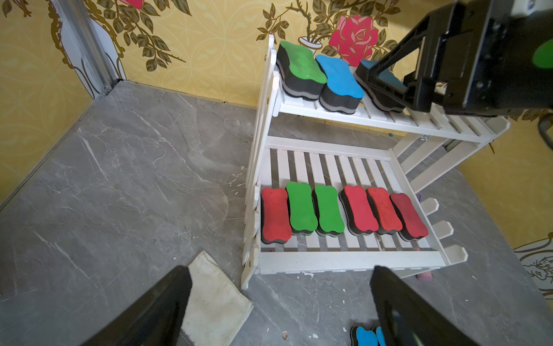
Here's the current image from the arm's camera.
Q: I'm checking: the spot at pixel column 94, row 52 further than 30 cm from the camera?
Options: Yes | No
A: Yes
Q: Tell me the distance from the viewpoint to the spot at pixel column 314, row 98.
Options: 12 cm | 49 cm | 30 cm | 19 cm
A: 19 cm
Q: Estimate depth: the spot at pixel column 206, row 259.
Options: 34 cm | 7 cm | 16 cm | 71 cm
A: 34 cm
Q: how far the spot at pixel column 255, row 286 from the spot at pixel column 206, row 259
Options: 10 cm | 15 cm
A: 10 cm
